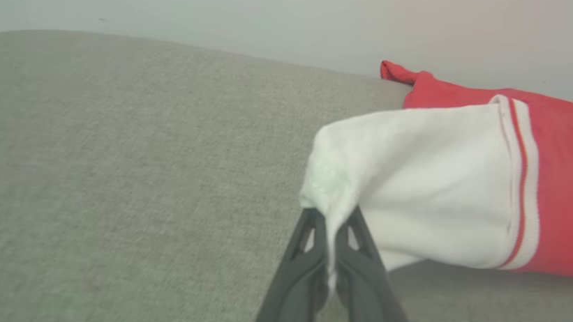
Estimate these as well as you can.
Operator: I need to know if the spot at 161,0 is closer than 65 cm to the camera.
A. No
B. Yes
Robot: B. Yes
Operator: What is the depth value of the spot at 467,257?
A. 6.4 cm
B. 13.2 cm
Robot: B. 13.2 cm
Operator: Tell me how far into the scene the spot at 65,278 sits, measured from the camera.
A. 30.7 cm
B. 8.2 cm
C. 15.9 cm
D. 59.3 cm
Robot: C. 15.9 cm
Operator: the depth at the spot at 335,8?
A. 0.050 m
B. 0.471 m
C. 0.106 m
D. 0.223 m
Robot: B. 0.471 m
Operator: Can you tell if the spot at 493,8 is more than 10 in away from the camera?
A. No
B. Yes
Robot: B. Yes
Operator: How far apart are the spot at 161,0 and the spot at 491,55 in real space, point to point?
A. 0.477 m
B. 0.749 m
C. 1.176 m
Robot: A. 0.477 m
